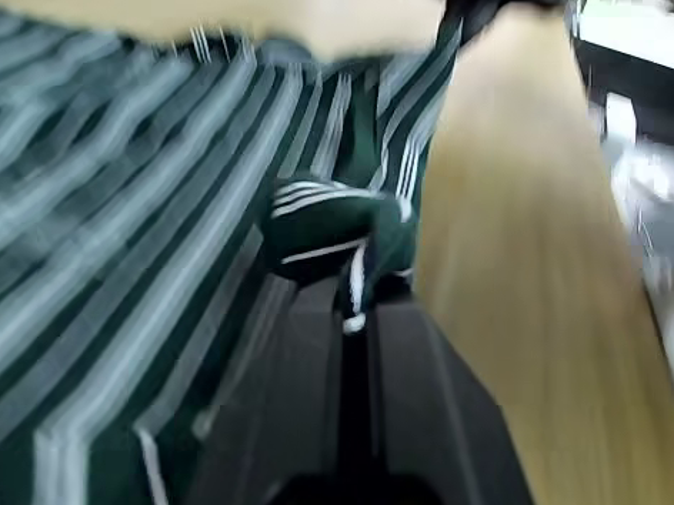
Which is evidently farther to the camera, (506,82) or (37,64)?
(506,82)

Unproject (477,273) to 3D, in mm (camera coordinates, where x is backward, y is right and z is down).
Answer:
(-238, 77, 11)

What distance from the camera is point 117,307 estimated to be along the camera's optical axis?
0.16 meters

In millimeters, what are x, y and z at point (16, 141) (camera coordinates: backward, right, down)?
(-210, -158, -54)

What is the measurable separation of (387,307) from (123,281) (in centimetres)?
13.5

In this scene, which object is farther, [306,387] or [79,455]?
[79,455]

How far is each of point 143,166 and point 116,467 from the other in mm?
149

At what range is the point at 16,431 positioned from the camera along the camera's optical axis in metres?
0.13

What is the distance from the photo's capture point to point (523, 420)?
0.594ft

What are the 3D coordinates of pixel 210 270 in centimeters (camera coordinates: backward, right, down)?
(-18.1, -5.4, 0.8)

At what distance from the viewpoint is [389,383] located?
62mm

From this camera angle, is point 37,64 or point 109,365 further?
point 37,64

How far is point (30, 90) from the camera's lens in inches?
9.40

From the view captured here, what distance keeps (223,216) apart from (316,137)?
0.09 metres

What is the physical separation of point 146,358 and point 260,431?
0.10m

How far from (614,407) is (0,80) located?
1.170ft

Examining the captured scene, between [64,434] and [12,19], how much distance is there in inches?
11.88

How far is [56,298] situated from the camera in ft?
0.53

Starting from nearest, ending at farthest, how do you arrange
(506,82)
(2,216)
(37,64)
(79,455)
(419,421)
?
(419,421), (79,455), (2,216), (37,64), (506,82)

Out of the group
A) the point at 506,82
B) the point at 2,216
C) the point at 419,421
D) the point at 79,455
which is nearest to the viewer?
the point at 419,421

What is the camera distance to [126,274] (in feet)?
0.57

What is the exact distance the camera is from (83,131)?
225 mm

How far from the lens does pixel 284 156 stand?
0.25 meters
